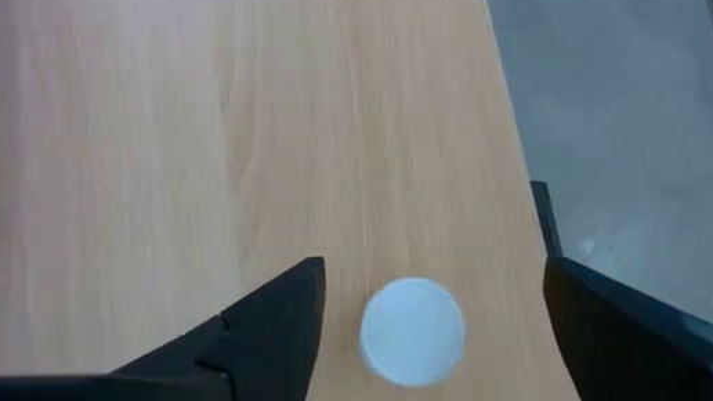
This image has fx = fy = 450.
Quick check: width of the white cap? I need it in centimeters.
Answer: 2.8 centimeters
